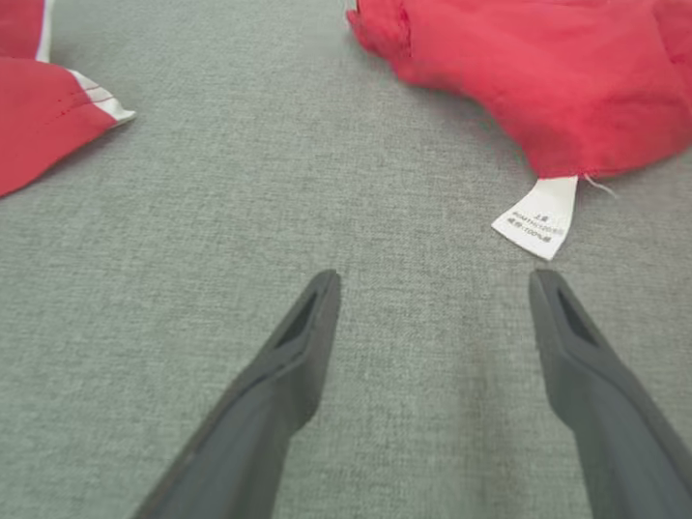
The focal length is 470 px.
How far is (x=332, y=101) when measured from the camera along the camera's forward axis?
222 mm

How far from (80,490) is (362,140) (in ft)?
0.504

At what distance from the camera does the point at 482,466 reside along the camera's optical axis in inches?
4.86

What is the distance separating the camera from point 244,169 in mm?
195

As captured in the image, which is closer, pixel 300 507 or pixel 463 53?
pixel 300 507

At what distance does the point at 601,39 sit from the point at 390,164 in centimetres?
10.7

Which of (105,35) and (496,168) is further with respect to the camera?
(105,35)

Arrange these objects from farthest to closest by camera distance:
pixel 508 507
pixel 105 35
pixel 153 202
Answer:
pixel 105 35, pixel 153 202, pixel 508 507

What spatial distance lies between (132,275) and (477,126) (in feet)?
0.497

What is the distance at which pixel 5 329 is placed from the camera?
0.520 ft

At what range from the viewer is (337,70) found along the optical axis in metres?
0.243

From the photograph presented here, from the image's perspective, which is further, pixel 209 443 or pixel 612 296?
pixel 612 296

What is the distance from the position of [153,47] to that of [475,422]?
0.254m

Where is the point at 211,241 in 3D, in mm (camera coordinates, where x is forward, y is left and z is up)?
(174, 46, 6)

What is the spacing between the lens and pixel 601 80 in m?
0.174

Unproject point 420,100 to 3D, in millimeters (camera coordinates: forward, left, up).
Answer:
(222, -36, 77)

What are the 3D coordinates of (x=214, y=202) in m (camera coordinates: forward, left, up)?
(0.184, 0.048, 0.021)

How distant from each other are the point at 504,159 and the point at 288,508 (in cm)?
15.3

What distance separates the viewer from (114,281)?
166 mm

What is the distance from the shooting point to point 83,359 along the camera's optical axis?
15.1 centimetres

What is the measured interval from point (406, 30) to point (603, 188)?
0.122 meters

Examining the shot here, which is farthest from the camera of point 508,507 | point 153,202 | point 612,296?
point 153,202

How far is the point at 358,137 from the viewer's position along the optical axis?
0.204 m
